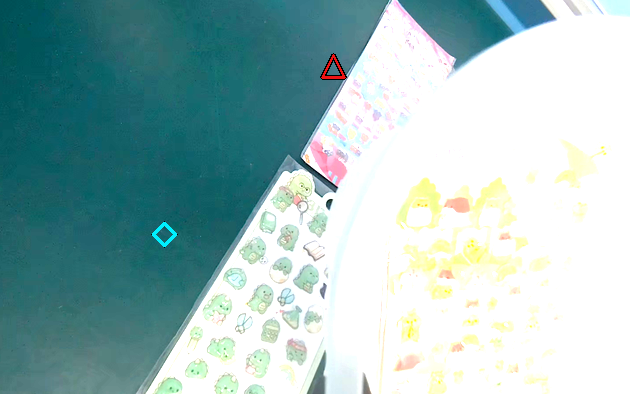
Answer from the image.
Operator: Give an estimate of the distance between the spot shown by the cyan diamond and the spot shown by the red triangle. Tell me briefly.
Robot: Looks like 0.193 meters.
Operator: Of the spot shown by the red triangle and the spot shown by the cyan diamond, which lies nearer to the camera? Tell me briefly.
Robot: The spot shown by the cyan diamond is closer to the camera.
